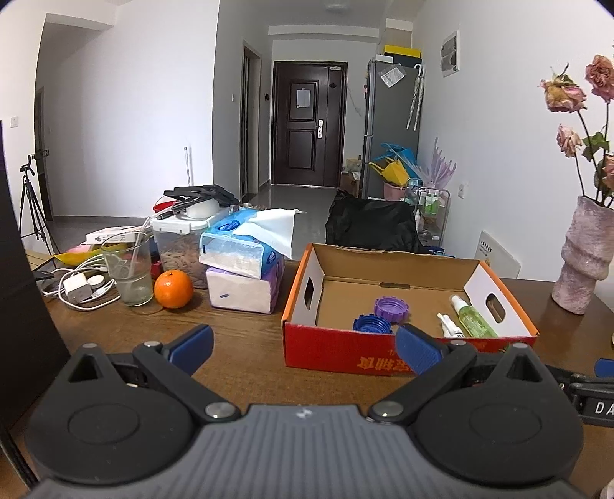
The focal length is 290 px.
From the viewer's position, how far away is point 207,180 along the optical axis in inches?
101.54

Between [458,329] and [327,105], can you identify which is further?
[327,105]

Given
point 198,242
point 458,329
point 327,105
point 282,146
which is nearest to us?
point 458,329

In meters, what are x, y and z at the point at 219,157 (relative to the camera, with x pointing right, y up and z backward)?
(-0.869, 0.986, -2.687)

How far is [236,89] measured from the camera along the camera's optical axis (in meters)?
2.807

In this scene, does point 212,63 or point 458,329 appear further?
point 212,63

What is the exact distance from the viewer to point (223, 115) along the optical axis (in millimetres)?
2568

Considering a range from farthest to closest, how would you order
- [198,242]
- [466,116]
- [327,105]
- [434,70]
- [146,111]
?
[327,105] → [146,111] → [434,70] → [466,116] → [198,242]

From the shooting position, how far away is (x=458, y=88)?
1.580 meters

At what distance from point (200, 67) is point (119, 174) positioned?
1.443m

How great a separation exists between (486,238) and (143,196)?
3.078 meters

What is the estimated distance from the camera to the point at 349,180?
4.168 meters

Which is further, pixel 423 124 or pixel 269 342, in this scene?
pixel 423 124

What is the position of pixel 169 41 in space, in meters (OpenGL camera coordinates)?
(-1.330, 2.084, -1.963)

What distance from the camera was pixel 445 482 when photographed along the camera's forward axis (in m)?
0.035

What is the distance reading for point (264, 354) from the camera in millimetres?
349

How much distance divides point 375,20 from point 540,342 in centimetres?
428.2

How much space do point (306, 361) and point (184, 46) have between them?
2.923m

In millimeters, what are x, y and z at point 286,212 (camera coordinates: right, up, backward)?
(-30, 66, -434)

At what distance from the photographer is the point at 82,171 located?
2606 millimetres

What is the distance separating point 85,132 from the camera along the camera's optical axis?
239.0 cm

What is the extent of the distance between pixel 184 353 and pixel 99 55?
12.310 feet

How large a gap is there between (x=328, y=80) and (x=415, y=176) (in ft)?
8.897
